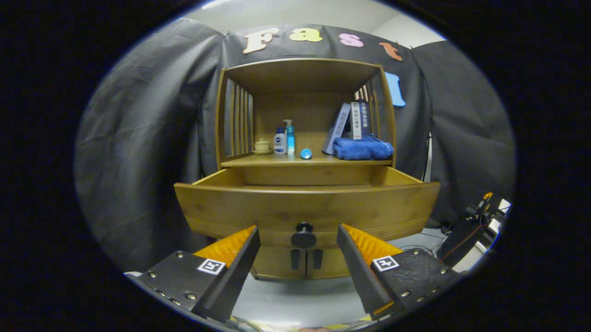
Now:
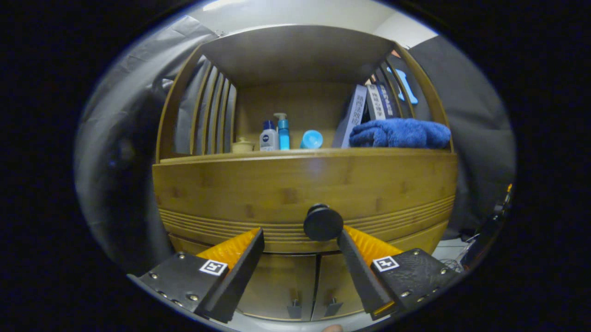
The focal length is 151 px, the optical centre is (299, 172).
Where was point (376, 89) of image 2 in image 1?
[357, 106]
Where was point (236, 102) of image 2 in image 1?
[253, 107]
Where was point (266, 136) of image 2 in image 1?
[278, 138]
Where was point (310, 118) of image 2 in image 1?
[309, 122]
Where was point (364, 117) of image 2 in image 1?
[346, 128]
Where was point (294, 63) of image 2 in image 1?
[298, 82]
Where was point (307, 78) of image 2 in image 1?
[308, 90]
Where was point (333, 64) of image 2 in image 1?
[328, 82]
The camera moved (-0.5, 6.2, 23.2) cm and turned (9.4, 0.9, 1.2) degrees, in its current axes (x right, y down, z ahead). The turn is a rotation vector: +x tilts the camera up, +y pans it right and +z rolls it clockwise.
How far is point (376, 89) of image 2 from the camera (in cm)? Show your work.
In image 1: (357, 106)
Lens distortion: too large to triangulate
Estimated depth ≈ 34.0 cm
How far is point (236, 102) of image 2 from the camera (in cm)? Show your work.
In image 1: (253, 107)
Lens distortion: too large to triangulate
Estimated depth ≈ 50.8 cm
